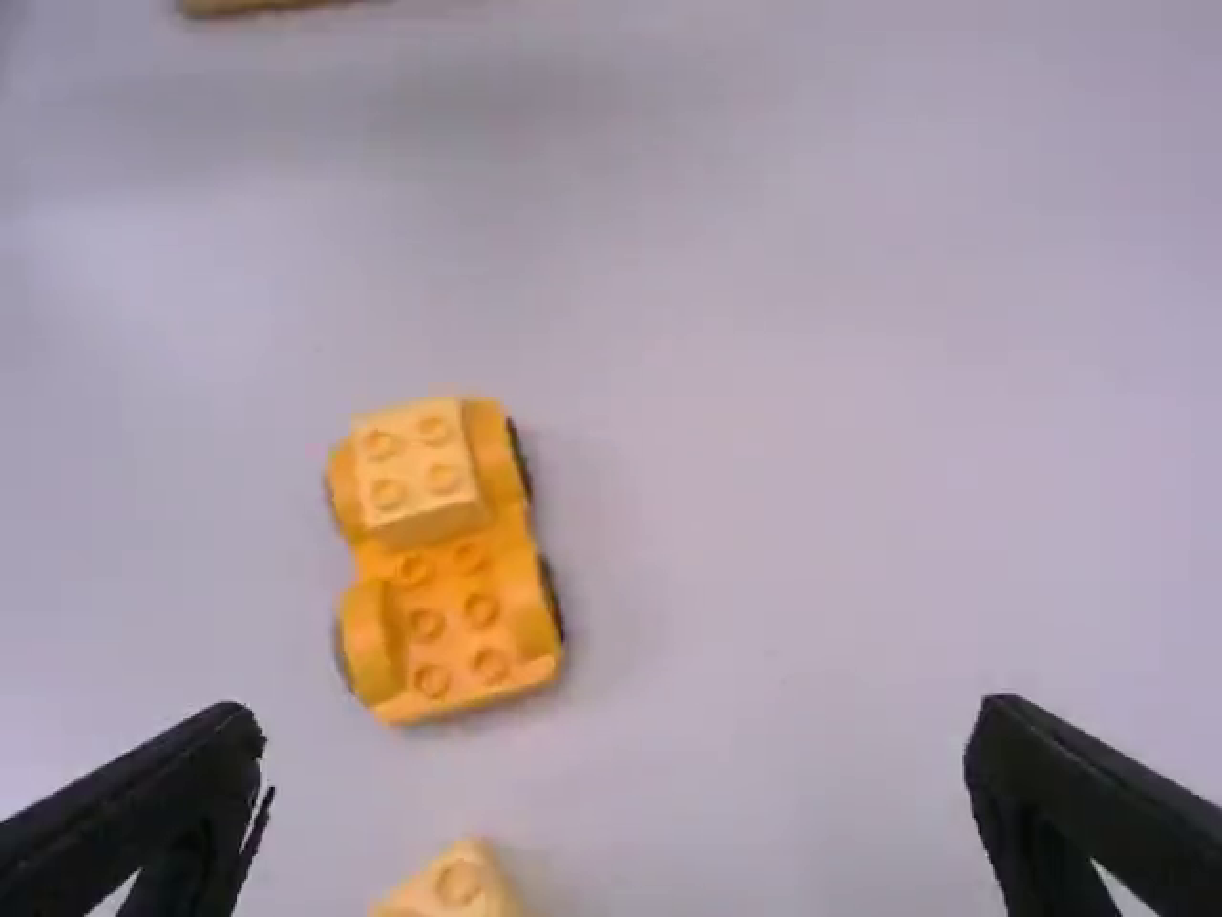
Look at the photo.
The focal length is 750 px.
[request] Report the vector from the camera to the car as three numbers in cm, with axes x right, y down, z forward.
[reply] [-4.3, 4.0, 20.7]
